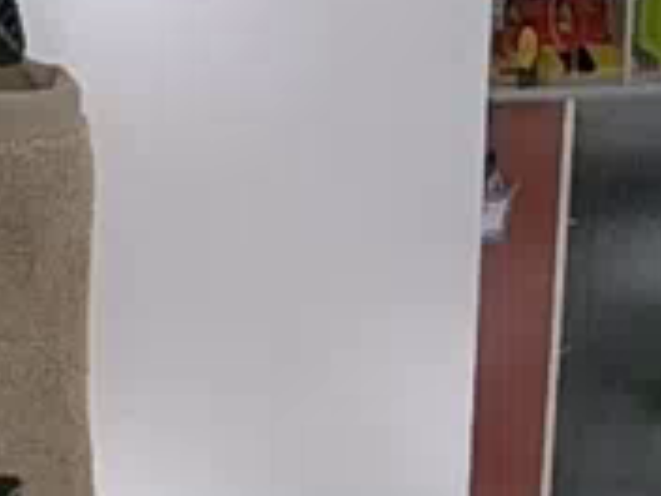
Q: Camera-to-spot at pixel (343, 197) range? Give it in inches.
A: Around 17.2 inches.
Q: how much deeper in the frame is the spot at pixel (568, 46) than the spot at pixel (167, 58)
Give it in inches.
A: Around 47.7 inches.
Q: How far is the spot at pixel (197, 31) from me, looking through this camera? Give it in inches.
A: Around 13.3 inches.
